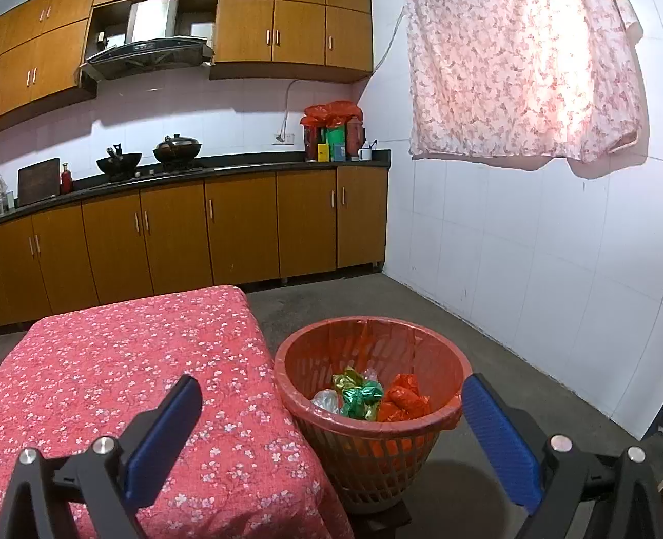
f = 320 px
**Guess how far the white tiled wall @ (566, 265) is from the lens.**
Approx. 94.2 centimetres

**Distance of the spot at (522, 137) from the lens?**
Approx. 99.6 centimetres

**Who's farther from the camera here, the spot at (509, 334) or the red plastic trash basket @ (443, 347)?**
The spot at (509, 334)

